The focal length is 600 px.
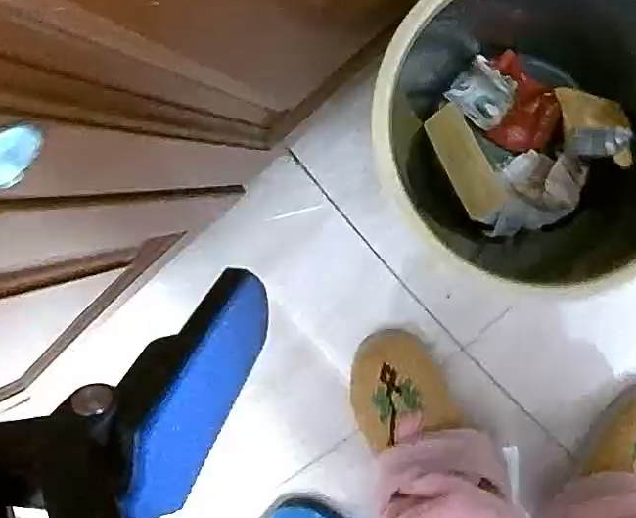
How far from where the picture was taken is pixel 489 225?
58.0cm

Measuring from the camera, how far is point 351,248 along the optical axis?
0.688 m

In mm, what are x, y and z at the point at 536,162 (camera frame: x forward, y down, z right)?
(553, -91, 210)

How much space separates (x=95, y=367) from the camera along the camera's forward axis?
78.7 cm

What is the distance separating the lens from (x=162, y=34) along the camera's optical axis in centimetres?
25.9

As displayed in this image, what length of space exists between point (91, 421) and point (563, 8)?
0.489m

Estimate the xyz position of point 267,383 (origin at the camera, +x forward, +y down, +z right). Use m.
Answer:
(0.733, 0.152, -0.066)

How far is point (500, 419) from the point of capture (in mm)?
663

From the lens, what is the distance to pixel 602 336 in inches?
24.14

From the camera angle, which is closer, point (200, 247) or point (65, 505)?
point (65, 505)

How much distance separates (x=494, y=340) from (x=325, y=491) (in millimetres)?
292

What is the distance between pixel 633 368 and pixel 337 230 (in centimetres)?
36.8

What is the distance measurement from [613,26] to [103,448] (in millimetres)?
477

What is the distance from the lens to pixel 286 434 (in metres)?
0.740

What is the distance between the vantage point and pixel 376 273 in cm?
68.6

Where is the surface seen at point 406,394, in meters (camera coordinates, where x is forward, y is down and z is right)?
(0.632, 0.145, 0.087)

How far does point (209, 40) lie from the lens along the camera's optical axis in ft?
0.983

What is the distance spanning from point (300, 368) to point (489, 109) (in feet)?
1.228

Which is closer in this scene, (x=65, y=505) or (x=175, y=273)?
(x=65, y=505)

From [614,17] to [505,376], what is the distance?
0.414 metres
